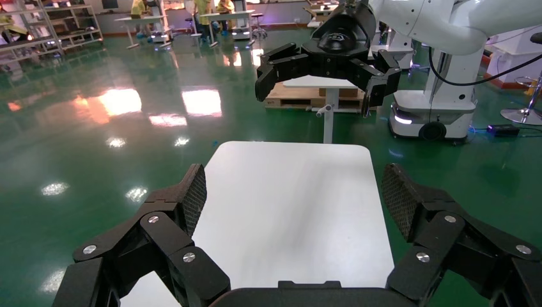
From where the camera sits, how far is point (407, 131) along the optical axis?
2.134 meters

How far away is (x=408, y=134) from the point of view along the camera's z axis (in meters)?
2.141

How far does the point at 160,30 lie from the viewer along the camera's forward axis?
524.7 centimetres
